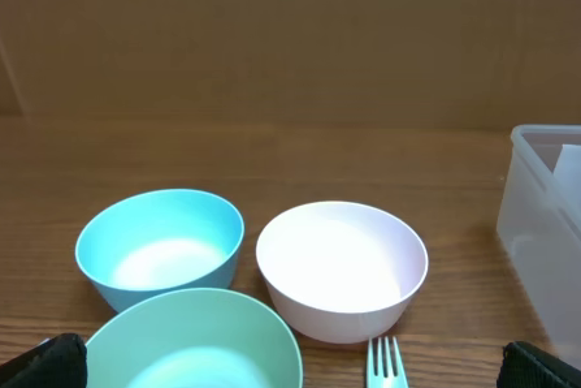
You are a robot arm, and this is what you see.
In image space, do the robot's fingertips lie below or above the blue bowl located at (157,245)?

Below

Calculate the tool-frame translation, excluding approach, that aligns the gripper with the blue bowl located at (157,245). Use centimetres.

Left by 11.8 centimetres, down by 11.6 centimetres

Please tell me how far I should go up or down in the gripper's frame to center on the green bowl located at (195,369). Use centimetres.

Down by 13.5 centimetres

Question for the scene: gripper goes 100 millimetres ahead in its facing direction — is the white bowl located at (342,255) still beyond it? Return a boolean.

True

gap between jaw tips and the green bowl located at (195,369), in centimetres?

19.1 centimetres

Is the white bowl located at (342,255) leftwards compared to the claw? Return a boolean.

False

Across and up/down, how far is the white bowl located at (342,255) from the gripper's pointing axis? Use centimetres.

Right by 3.8 centimetres, down by 11.6 centimetres

